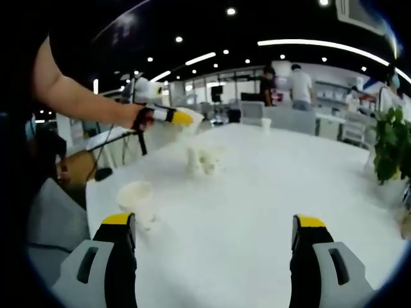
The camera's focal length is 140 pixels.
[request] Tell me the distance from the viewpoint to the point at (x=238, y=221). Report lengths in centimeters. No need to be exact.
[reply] 26cm.
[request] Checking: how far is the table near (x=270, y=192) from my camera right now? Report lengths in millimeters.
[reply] 337mm.
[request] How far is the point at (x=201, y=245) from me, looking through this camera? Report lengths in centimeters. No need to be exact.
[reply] 21cm.
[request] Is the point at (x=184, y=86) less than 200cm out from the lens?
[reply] No.
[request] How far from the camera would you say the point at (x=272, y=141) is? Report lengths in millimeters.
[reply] 720mm.
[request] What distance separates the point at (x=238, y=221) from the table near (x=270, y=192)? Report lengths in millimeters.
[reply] 130mm.
